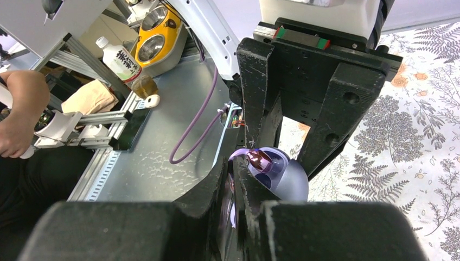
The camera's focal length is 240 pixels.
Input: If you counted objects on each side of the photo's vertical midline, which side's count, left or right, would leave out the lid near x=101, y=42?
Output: right
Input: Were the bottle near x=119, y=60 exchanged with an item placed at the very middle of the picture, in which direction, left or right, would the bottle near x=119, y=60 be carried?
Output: right
